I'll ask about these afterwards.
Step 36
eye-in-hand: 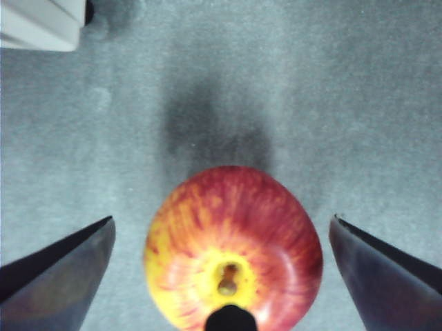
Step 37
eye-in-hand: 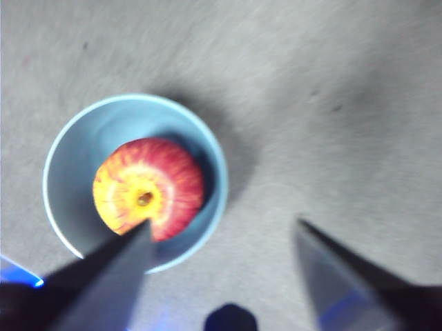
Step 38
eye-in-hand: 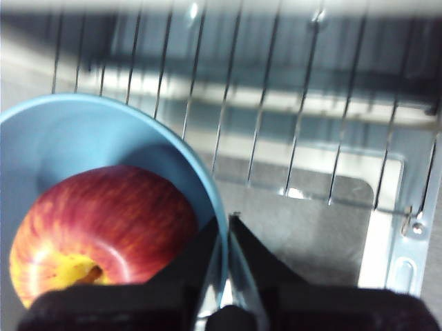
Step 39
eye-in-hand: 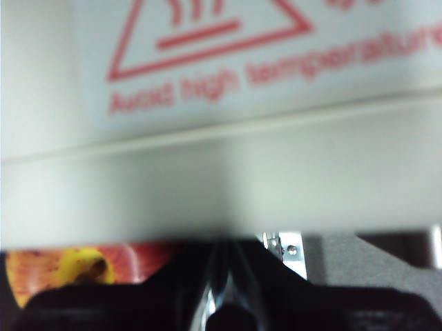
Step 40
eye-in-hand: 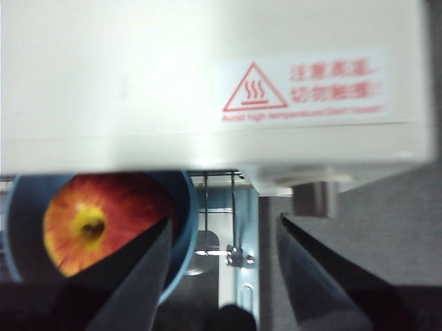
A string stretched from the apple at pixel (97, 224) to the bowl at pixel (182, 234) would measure 1.9 inches.
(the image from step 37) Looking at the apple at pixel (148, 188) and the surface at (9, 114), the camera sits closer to the apple at pixel (148, 188).
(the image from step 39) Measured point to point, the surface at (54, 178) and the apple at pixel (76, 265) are 1.5 inches apart.
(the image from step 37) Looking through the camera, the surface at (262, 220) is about 10.8 inches away.
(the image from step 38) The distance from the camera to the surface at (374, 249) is 9.3 inches.
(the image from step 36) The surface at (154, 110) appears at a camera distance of 7.0 inches.
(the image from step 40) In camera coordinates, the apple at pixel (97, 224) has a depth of 6.6 inches.
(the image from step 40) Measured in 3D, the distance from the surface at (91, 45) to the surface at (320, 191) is 4.1 inches.
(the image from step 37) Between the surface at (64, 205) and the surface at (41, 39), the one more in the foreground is the surface at (64, 205).
